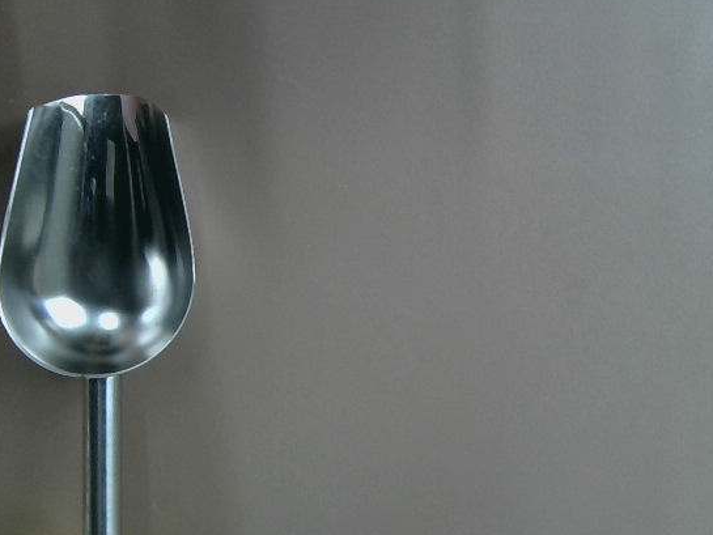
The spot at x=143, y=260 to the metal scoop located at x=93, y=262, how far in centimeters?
2.5

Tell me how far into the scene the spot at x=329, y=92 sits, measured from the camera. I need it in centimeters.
34.3

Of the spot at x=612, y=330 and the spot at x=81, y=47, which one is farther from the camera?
spot at x=612, y=330

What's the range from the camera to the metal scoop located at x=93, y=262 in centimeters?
32.0

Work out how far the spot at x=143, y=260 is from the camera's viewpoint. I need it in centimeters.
32.6

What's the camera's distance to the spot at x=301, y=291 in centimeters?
35.7

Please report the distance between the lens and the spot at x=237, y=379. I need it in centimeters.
35.9

